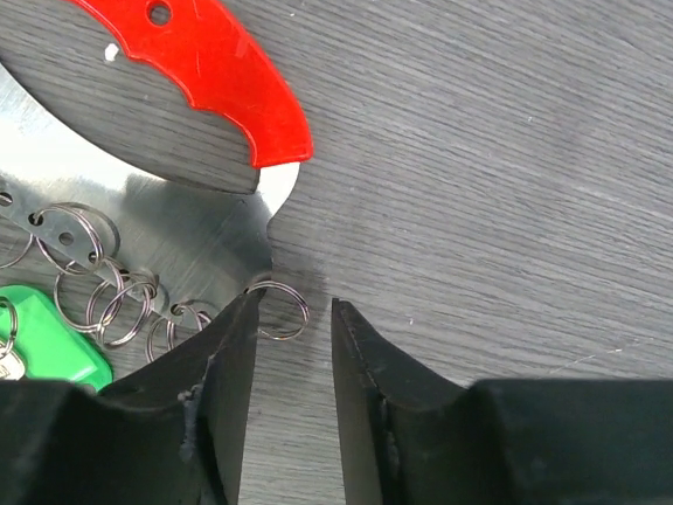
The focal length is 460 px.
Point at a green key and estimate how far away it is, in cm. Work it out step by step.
Location: (54, 350)
Opposite edges: (25, 362), (65, 324)
Size in the image = √((65 - 25)² + (362 - 324)²) = 55 px
Real size ≈ 1.8 cm
Depth = focal length × real size / size in the image = 460 × 1.8 / 55 = 15.1 cm
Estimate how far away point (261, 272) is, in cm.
15.4
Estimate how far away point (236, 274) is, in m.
0.153
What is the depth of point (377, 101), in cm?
15.0
